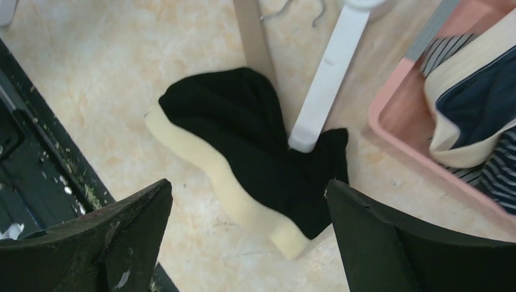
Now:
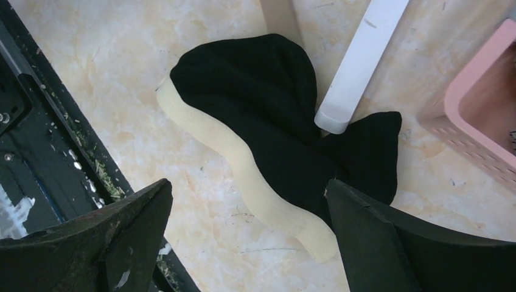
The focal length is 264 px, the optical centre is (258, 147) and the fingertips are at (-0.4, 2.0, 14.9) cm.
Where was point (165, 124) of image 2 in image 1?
[152, 148]
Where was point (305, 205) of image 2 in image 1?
[277, 207]
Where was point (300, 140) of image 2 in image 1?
[270, 153]
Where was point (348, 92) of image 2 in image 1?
[314, 117]
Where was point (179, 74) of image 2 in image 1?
[167, 101]
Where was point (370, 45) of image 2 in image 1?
[329, 79]
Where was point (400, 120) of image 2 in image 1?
[346, 135]
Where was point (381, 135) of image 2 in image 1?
[332, 148]
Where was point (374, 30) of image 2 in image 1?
[331, 67]
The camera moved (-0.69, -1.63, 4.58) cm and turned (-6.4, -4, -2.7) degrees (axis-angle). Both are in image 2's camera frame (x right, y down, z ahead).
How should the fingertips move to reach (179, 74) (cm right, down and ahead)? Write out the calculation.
Match in image 1: (167, 101)
Lens distortion: small
With the camera's turn undone = (167, 101) rotated by (6.4, 4, 2.7) degrees = (188, 67)
Disparity in x = 188 - 179 = 9 px, too small to triangulate
Estimated depth ≈ 25.4 cm
Right of the camera = (x - centre x) * depth / focal length = (179 - 258) * 25.4 / 264 = -7.6 cm
Down from the camera = (y - centre y) * depth / focal length = (74 - 147) * 25.4 / 264 = -7.0 cm
Offset = (right, down, depth) - fingertips = (-7.6, -7.0, 25.4) - (-0.4, 2.0, 14.9) = (-7.2, -9.0, 10.5) cm
Would the fingertips close on that exact spot? no
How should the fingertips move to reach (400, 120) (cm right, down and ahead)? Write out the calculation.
Match in image 1: (346, 135)
Lens distortion: small
With the camera's turn undone = (346, 135) rotated by (6.4, 4, 2.7) degrees = (369, 109)
Disparity in x = 369 - 400 = -31 px
Pixels from centre = 369 - 258 = 111 px
Depth = (focal length * move right - pixels from centre * move ahead) / disparity = (264 * (-0.69) - 111 * 4.58) / (-31) = (-182.16 - 508.38) / (-31) = -690.54 / (-31) = 22.3 cm
Right of the camera = (x - centre x) * depth / focal length = (400 - 258) * 22.3 / 264 = 12.0 cm
Down from the camera = (y - centre y) * depth / focal length = (120 - 147) * 22.3 / 264 = -2.3 cm
Offset = (right, down, depth) - fingertips = (12.0, -2.3, 22.3) - (-0.4, 2.0, 14.9) = (12.4, -4.3, 7.4) cm
Would the fingertips close on that exact spot? no
